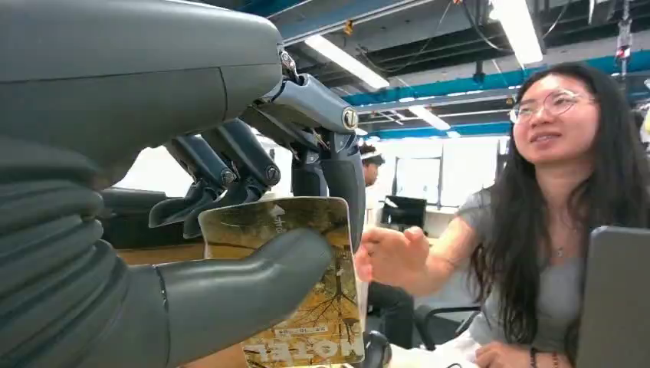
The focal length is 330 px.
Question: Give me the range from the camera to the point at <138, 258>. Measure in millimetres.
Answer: 680

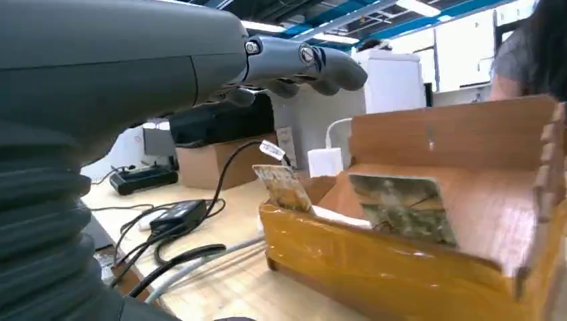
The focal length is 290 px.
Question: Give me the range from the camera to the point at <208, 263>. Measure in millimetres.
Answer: 339

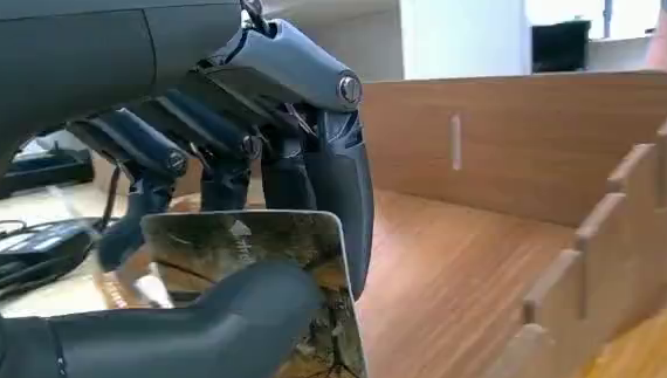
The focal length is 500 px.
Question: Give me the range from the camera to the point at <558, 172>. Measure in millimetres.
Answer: 234

